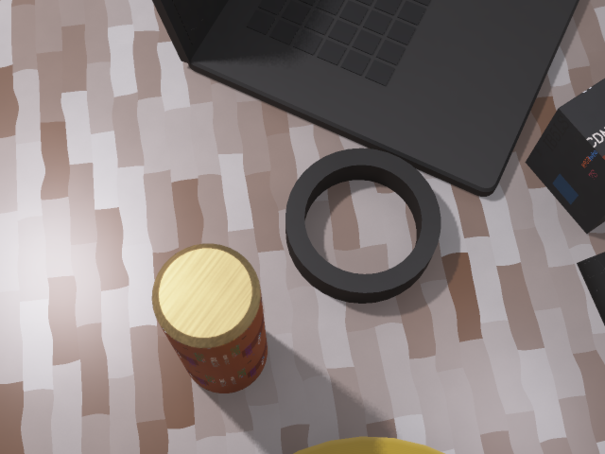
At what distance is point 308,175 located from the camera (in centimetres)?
54.0

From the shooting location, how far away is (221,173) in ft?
1.857

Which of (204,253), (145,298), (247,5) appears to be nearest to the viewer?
(204,253)

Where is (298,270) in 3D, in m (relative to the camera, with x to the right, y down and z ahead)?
(-0.003, 0.028, 0.540)

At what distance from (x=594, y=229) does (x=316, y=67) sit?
8.75 inches

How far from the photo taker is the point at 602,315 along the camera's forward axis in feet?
1.547

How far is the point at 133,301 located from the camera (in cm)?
53.2

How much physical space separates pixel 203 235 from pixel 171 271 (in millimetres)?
151

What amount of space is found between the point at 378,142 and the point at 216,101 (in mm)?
120

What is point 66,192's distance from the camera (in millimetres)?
559

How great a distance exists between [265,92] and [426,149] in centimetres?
12.0

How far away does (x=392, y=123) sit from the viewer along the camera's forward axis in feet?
1.865

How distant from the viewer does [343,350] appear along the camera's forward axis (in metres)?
0.522

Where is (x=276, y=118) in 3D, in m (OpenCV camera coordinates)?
(-0.018, -0.077, 0.582)

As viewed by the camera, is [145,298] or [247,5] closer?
[145,298]

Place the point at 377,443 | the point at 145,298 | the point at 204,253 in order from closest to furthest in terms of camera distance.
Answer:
the point at 204,253
the point at 377,443
the point at 145,298

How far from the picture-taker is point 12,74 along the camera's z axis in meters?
0.592

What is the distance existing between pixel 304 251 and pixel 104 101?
0.189 m

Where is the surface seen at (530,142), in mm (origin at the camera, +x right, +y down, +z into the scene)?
(161, -60, 578)

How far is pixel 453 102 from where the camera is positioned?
0.575 meters

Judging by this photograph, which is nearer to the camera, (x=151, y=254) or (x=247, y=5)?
(x=151, y=254)

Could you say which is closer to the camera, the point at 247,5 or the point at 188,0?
the point at 188,0

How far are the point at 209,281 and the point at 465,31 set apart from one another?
0.308 meters
